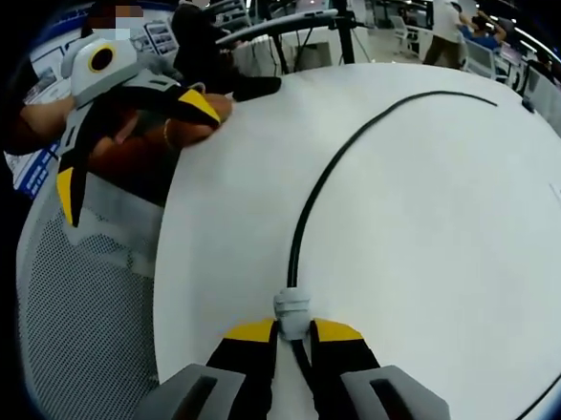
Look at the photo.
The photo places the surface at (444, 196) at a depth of 0.14 m.
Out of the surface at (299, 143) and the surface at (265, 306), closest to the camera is the surface at (265, 306).
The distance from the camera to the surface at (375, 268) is 0.13 m.
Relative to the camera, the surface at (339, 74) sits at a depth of 0.34 m.
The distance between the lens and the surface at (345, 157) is 0.19 m.
